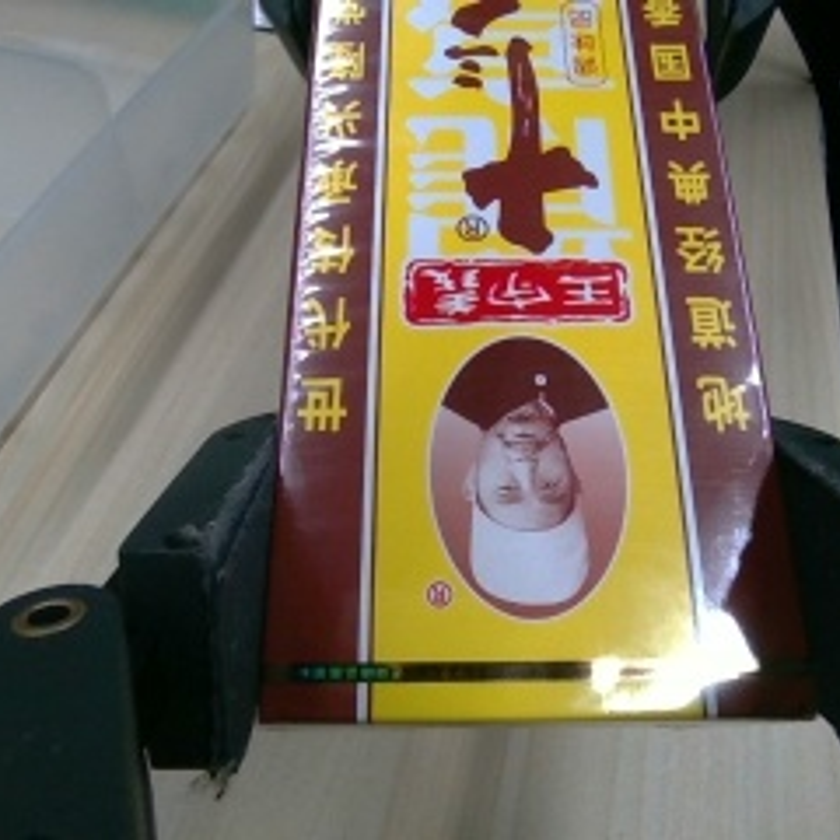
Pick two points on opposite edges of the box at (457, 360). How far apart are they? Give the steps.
Actual size: about 5.6 cm
Endpoints: (288, 360), (757, 360)
Size in pixels = 757 - 288 = 469 px
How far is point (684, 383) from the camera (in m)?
0.089
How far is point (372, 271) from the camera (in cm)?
9.4
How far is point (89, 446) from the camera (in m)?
0.202
